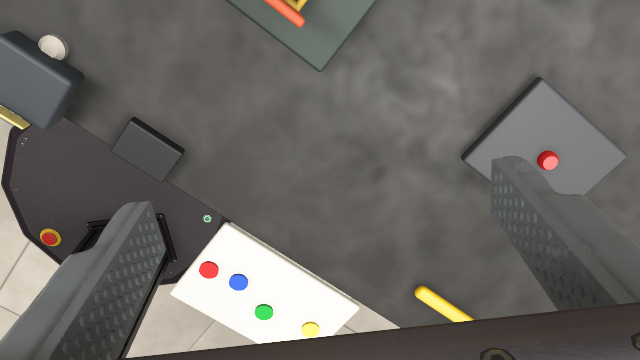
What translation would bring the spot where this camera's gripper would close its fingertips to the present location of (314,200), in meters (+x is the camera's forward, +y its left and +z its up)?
(0.279, 0.006, -0.010)

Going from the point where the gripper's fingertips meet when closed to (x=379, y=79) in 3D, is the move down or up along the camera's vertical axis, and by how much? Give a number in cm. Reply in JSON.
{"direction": "up", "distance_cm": 9.0}

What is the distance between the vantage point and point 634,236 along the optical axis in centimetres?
46.3

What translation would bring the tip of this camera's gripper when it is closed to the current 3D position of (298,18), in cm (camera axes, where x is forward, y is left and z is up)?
(11.8, 1.3, 10.1)

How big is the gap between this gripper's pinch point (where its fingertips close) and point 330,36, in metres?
0.239

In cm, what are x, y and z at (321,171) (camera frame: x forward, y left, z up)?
(43.0, -0.1, 0.7)

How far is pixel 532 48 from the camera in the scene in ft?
1.270

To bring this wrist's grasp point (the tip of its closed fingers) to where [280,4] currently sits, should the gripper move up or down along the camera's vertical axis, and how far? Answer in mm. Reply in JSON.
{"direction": "up", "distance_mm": 108}

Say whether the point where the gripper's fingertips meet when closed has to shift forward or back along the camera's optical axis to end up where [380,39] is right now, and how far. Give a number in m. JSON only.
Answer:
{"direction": "forward", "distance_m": 0.219}

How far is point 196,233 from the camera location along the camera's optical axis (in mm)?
1152

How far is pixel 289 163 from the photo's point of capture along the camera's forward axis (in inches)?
16.79

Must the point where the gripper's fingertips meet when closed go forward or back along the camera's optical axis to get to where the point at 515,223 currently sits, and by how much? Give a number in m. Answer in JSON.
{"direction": "back", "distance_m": 0.022}

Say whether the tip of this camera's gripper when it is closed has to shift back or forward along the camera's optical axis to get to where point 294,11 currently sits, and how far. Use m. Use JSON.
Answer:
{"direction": "forward", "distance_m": 0.117}

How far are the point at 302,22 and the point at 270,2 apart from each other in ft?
0.069

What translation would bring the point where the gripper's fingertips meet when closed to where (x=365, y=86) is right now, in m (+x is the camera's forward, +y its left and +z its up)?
(0.235, -0.036, 0.085)

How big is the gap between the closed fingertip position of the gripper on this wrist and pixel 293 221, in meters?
0.290

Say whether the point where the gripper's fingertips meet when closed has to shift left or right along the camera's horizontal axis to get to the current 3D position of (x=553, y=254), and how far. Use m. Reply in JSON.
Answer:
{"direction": "right", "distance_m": 0.055}

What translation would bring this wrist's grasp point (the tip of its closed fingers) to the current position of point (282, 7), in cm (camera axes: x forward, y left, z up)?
(11.5, 2.2, 10.7)
